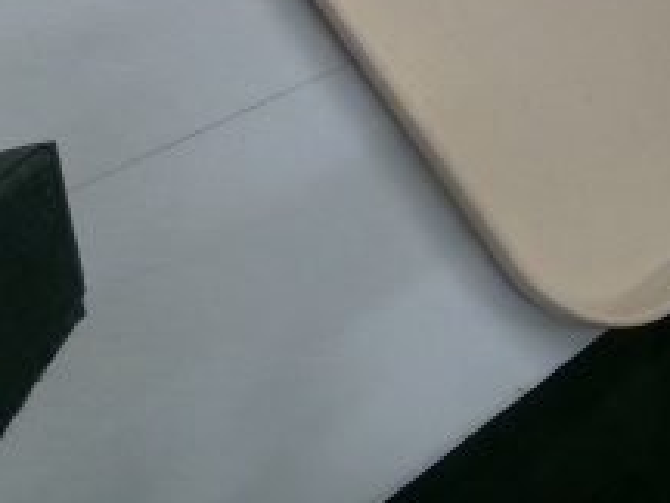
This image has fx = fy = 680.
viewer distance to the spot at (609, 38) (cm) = 22
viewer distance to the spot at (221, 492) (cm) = 16
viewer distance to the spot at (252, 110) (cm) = 19
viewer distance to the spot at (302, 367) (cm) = 17
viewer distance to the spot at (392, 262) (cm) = 18
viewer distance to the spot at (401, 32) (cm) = 21
